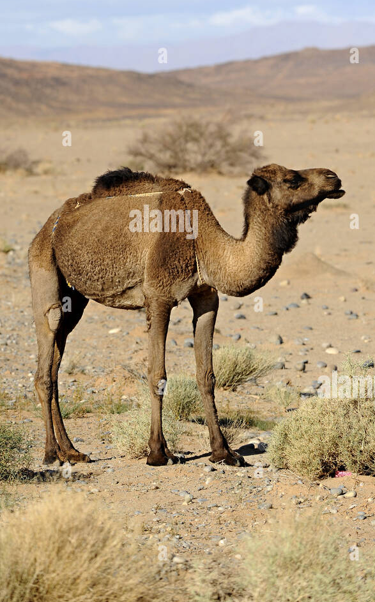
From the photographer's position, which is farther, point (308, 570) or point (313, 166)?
point (313, 166)

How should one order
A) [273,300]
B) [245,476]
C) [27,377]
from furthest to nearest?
[273,300]
[27,377]
[245,476]

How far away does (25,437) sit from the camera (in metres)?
7.98

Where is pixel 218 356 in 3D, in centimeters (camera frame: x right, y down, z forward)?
(34, 60, 977)

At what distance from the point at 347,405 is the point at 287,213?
163cm

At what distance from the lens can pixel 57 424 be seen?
7479 mm

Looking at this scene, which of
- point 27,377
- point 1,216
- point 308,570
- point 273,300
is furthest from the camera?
point 1,216

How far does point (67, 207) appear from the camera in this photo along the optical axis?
758 centimetres

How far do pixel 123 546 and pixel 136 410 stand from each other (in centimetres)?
319

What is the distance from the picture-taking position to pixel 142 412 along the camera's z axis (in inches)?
307

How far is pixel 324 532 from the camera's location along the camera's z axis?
4.72 metres

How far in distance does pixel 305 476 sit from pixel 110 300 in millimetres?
2041

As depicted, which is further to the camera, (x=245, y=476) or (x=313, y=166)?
(x=313, y=166)

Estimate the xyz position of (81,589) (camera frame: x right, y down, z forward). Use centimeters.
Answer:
(-51, 138, 436)

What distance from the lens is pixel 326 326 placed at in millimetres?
12539

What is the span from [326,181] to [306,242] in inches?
544

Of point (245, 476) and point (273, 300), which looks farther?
point (273, 300)

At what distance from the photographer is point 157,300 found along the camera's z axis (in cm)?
691

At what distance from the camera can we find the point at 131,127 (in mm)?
74590

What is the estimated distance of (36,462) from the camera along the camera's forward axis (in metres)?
7.40

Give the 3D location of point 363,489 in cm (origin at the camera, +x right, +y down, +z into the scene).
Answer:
(125, 134, 652)

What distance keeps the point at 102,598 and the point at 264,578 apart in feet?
2.61

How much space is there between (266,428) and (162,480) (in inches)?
74.6
